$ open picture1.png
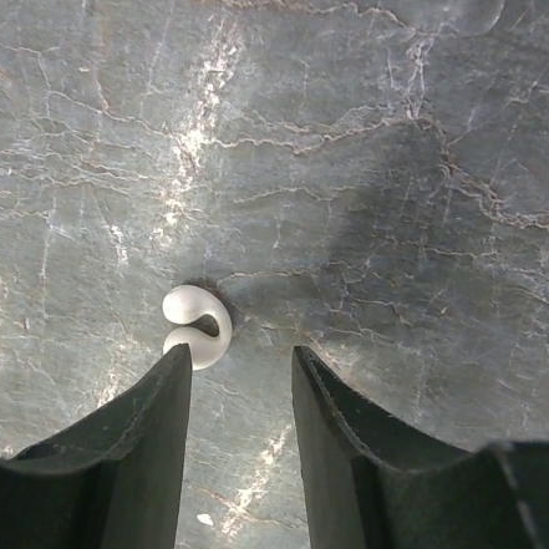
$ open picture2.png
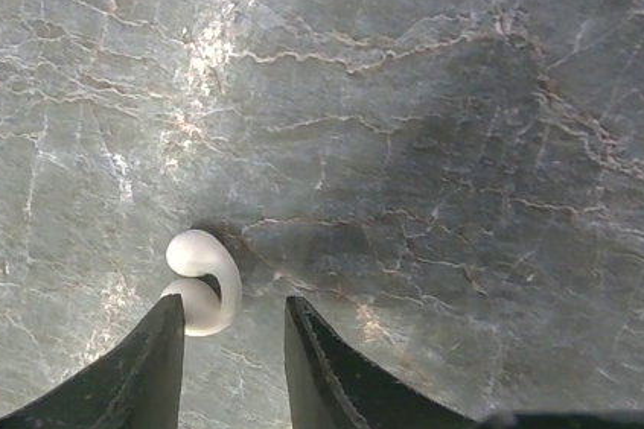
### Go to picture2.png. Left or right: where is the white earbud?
left

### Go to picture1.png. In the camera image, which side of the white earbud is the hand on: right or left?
right

